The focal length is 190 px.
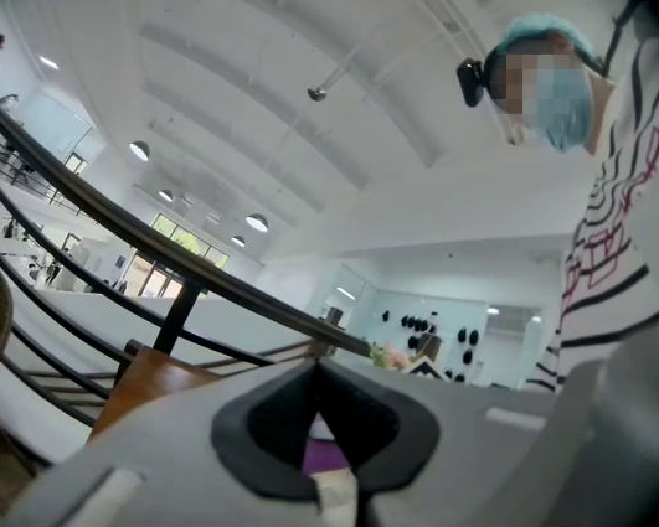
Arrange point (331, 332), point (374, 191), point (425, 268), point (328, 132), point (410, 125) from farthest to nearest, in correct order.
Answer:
point (425, 268) → point (374, 191) → point (328, 132) → point (410, 125) → point (331, 332)

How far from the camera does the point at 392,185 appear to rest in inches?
138.70

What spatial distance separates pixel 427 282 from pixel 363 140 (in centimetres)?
342.8

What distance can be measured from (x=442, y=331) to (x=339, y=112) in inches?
184.86

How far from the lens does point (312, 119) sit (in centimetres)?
301.9

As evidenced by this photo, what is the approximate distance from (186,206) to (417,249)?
656.8 centimetres

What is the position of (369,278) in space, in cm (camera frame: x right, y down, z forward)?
(107.7, 39.9, 504.0)

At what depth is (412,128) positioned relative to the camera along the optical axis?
2.539 m

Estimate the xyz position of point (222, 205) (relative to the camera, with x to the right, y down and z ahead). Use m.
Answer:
(-3.460, -1.954, 5.428)

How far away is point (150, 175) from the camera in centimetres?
395.2

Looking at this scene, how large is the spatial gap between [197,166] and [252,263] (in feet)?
11.403

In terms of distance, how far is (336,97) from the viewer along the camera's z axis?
2.474 metres

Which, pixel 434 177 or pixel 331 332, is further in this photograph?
pixel 434 177

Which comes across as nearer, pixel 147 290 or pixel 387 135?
pixel 387 135

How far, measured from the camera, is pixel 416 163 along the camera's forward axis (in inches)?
121.49

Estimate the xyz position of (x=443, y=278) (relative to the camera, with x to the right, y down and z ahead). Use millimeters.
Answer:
(2671, 332, 4084)

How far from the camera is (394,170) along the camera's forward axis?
3.465 metres

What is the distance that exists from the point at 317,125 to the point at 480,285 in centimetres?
458.0

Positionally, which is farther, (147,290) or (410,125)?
(147,290)

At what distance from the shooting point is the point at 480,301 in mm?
3328

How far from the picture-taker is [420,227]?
257.6 cm

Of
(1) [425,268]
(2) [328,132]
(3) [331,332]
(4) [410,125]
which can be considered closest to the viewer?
(3) [331,332]

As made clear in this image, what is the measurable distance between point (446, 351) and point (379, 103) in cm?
455.7
